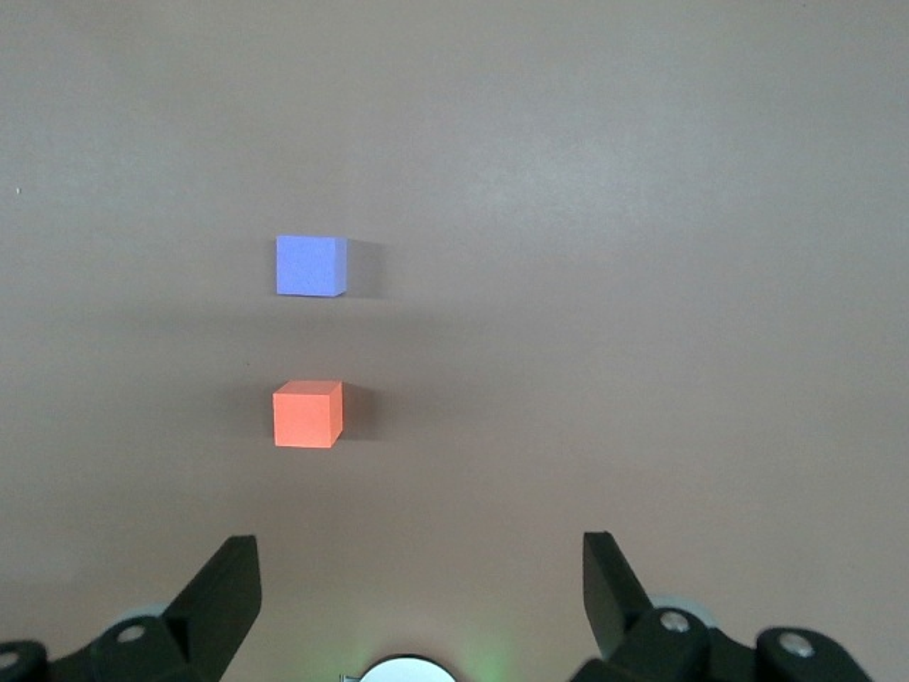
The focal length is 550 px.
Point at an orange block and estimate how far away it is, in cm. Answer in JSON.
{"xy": [308, 414], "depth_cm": 59.5}
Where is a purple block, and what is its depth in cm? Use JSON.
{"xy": [311, 267], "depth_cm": 56.0}
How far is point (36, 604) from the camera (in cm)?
72.6
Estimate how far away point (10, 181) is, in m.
0.616
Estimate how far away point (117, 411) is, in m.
0.667
